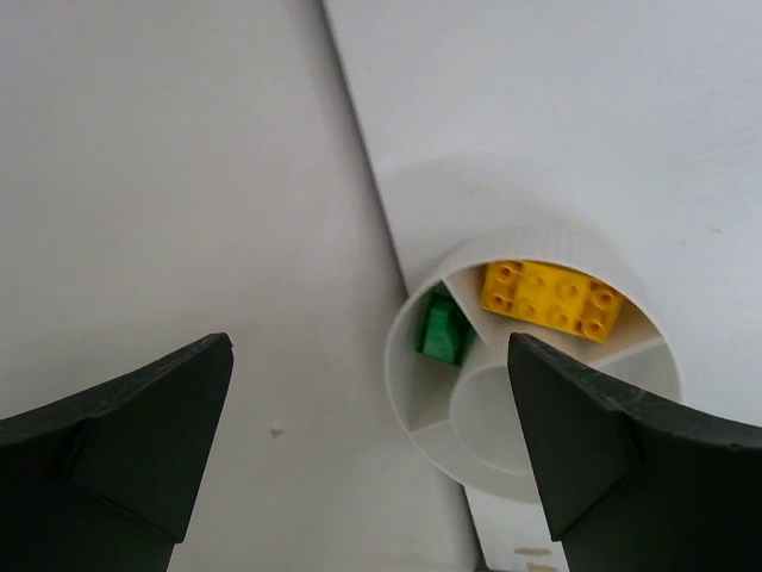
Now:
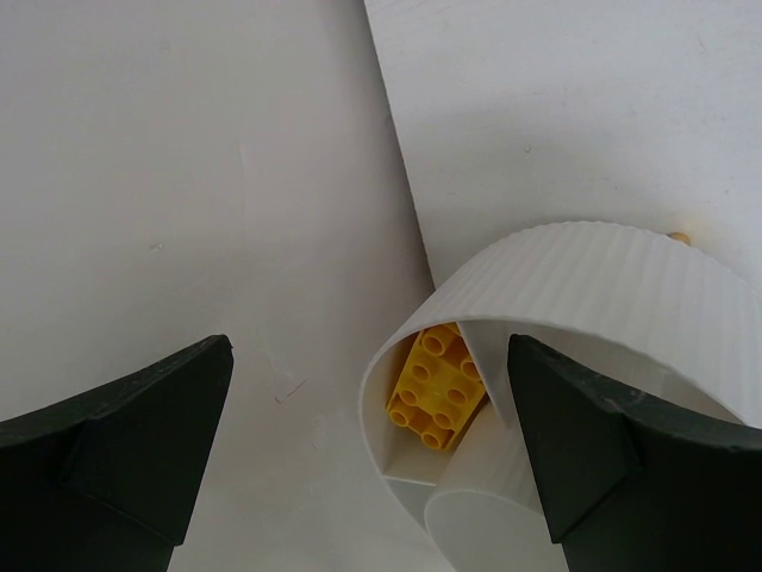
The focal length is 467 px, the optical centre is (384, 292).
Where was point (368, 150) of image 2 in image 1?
[362, 201]
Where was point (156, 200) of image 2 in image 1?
[261, 215]
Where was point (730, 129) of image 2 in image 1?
[580, 168]
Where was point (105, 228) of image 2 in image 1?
[240, 227]
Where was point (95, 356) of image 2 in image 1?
[237, 305]
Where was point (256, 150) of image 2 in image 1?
[305, 193]
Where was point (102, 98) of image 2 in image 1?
[237, 152]
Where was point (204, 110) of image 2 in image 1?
[280, 165]
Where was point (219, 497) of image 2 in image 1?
[299, 426]
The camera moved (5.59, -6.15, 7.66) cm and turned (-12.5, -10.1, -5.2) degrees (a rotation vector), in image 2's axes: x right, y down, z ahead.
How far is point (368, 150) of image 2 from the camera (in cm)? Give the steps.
In image 1: (362, 201)
Lens distortion: small
With the camera's turn undone = (362, 201) rotated by (12.5, 10.1, 5.2) degrees = (460, 89)
Shift in x = 460 - 368 = 92 px
Pixels from centre = 460 - 384 = 76 px
Depth = (focal length · move right - pixels from centre · move ahead) / shift = (467 · 5.59 - 76 · 7.66) / 92 = (2610.53 - 582.16) / 92 = 2028.37 / 92 = 22.0 cm
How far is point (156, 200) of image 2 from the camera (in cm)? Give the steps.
In image 1: (261, 215)
Lens distortion: small
With the camera's turn undone = (261, 215) rotated by (12.5, 10.1, 5.2) degrees = (354, 101)
Shift in x = 354 - 156 = 198 px
Pixels from centre = 354 - 384 = -30 px
Depth = (focal length · move right - pixels from centre · move ahead) / shift = (467 · 5.59 - (-30) · 7.66) / 198 = (2610.53 - (-229.8)) / 198 = 2840.33 / 198 = 14.3 cm
